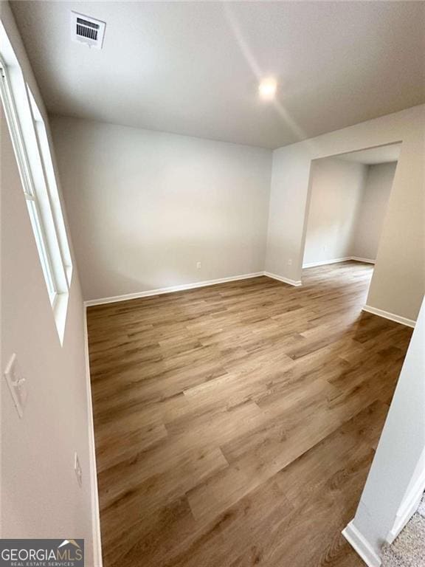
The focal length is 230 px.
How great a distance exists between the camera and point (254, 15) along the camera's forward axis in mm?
1337

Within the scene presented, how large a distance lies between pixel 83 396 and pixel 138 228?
257cm

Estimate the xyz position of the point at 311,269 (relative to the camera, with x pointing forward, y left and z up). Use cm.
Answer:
(579, -255, 37)

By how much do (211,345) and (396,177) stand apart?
3.09 m

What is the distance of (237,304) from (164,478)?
2.49 m

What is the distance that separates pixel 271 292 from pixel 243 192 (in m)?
1.97

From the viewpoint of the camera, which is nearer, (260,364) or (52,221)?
(52,221)

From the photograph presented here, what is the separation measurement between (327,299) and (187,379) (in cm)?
286

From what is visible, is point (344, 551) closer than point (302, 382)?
Yes

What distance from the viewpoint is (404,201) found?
2.79 meters

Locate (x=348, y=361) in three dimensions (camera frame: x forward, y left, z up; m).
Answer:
(2.21, -1.34, -0.77)

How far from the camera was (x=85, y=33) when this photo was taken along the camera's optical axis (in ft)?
4.92

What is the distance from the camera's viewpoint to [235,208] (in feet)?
14.1

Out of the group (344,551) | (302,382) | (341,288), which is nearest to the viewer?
(344,551)

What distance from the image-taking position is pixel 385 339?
8.50 feet

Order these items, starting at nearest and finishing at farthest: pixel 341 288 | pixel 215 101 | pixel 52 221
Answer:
pixel 52 221 < pixel 215 101 < pixel 341 288

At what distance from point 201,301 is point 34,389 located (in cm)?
307

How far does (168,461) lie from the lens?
1333 millimetres

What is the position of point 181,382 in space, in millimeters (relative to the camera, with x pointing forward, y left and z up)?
(1935, 269, -853)

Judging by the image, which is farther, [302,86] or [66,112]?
[66,112]

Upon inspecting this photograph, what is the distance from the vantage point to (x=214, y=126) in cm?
312

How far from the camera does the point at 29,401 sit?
52 cm

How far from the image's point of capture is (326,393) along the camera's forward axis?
1.83 meters
